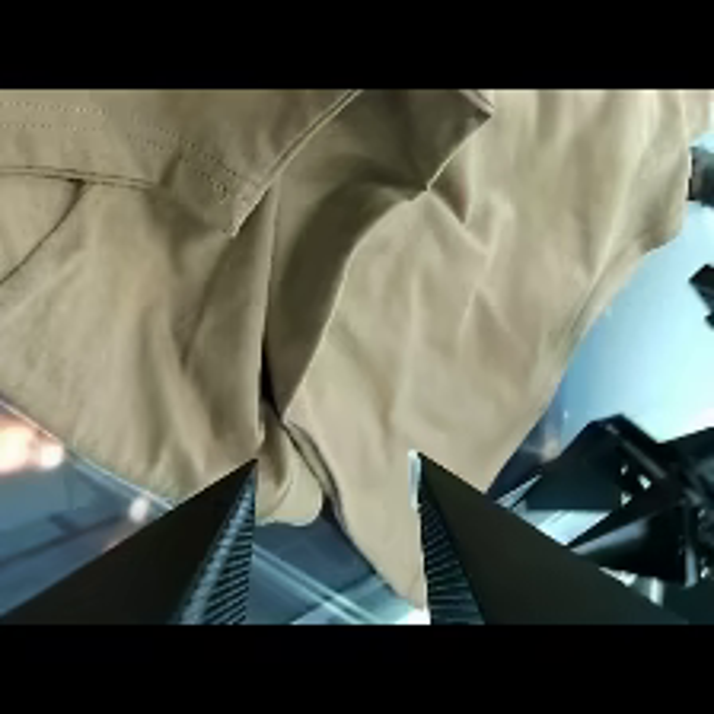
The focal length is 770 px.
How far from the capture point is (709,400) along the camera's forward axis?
2.575 feet

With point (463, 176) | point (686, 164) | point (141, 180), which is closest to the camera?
point (141, 180)

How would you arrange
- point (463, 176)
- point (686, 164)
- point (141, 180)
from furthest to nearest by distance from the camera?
point (686, 164) > point (463, 176) > point (141, 180)

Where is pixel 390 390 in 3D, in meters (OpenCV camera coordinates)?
(0.028, 0.010, 0.375)

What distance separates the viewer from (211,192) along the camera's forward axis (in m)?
0.249

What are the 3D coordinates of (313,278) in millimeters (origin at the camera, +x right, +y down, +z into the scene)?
(-7, -33, 280)

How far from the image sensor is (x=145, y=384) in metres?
0.269

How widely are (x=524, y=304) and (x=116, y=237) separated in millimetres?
272

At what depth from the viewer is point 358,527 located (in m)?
0.393

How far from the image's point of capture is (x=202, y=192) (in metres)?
0.249

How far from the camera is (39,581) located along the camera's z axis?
27.0 centimetres

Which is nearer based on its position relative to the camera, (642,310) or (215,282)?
(215,282)

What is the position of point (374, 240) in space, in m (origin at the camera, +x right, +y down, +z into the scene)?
(0.018, -0.056, 0.334)

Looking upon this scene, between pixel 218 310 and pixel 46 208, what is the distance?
69 millimetres

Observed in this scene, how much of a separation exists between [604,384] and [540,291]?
0.533 feet

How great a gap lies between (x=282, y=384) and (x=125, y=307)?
0.067m

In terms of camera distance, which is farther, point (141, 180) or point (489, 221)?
point (489, 221)

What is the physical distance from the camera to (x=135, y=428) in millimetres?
270

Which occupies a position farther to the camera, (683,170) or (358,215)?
(683,170)

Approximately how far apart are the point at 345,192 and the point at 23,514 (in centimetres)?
15.9

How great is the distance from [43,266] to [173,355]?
0.058 m

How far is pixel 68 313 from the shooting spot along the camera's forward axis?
24.4cm

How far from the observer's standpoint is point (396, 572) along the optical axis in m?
0.430
